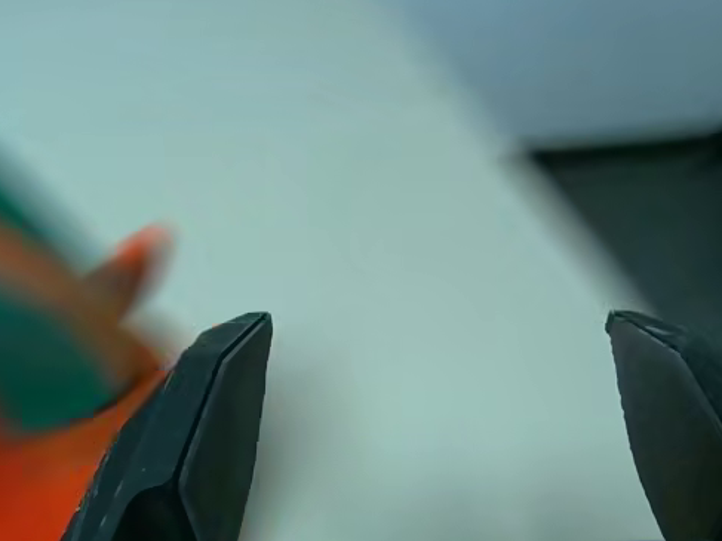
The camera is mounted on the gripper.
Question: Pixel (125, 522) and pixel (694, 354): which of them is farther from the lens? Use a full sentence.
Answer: Between pixel (125, 522) and pixel (694, 354), the greater distance from the camera belongs to pixel (694, 354).

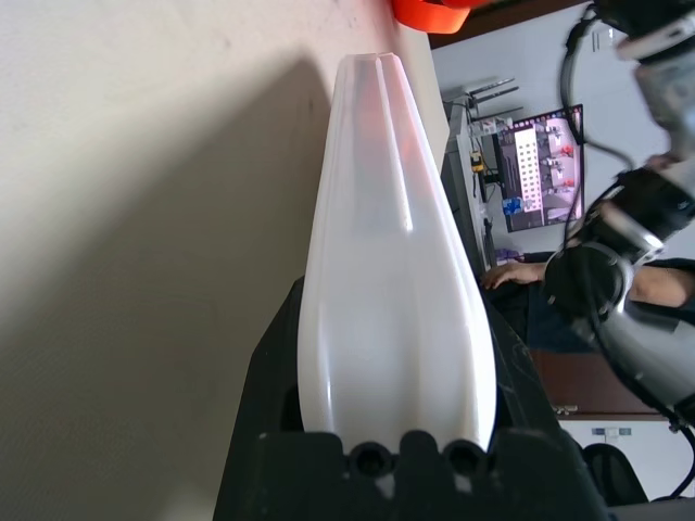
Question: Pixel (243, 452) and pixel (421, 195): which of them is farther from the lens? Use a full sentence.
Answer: Between pixel (243, 452) and pixel (421, 195), the greater distance from the camera belongs to pixel (421, 195).

